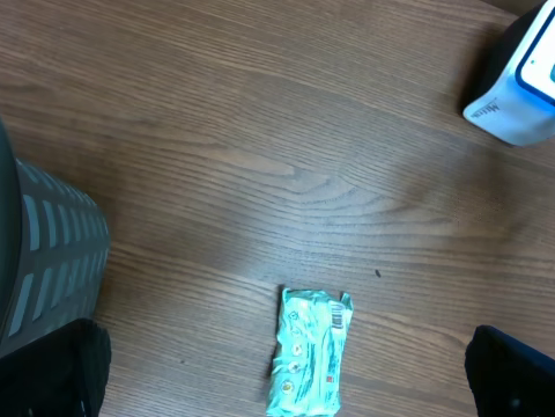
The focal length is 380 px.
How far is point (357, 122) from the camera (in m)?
0.409
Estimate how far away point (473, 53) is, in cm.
43.3
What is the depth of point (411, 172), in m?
0.417
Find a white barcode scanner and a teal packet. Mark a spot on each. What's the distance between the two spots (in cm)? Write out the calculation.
White barcode scanner: pixel (522, 109), depth ≈ 36.9 cm
Teal packet: pixel (313, 314), depth ≈ 37.1 cm
Gap in the image plane ≈ 28.9 cm
Depth gap = 37.1 - 36.9 = 0.2 cm
Distance = √(gap in the image plane² + depth gap²) = √(28.9² + 0.2²) = 28.9 cm
